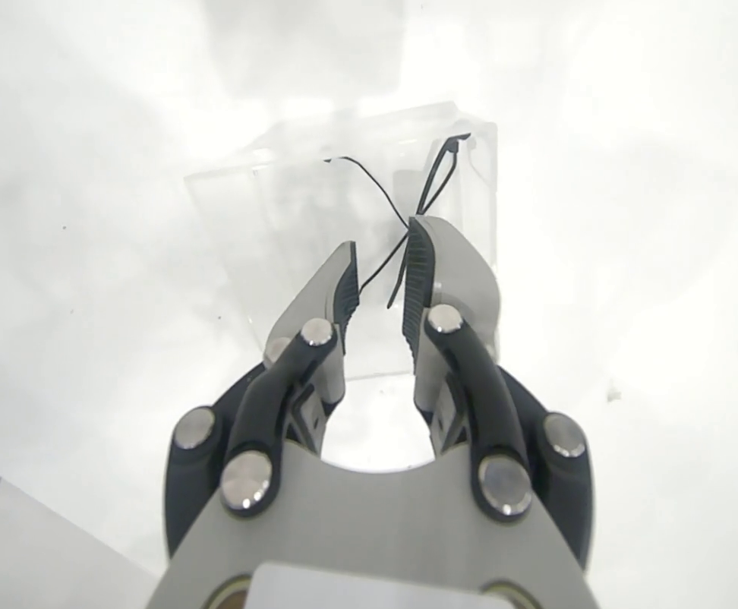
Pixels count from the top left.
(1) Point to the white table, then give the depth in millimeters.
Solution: x=52, y=94, 117 mm
